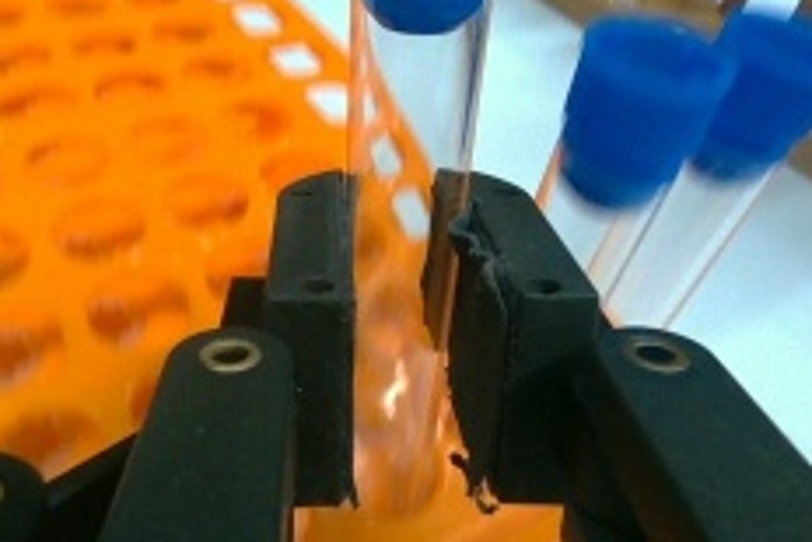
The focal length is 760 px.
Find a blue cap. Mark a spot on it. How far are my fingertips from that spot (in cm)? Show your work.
Where the fingertips would meet: at (390, 265), depth ≈ 11.4 cm
Blue cap: at (652, 78), depth ≈ 8.1 cm
Ahead = object depth − fingertip depth = 8.1 − 11.4 = -3.3 cm
Right of the fingertips ≈ 2.5 cm
Down from the fingertips ≈ -2.2 cm
Straight-line distance = √(ahead² + right² + down²) = √((-3.3)² + 2.5² + (-2.2)²) = 4.7 cm
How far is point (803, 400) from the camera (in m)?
0.203
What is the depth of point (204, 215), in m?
0.158
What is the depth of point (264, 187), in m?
0.166
